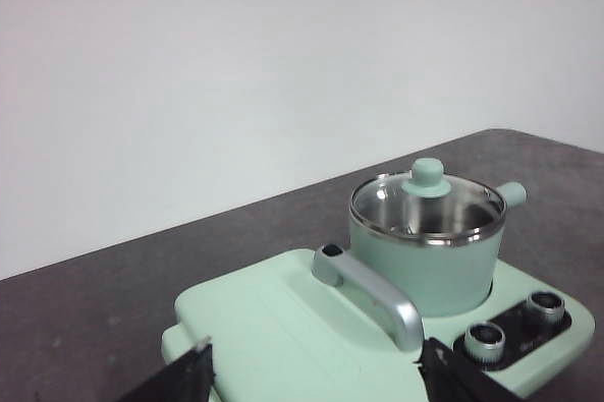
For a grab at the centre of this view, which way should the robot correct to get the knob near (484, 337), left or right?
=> Right
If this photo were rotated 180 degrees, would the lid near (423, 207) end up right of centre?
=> No
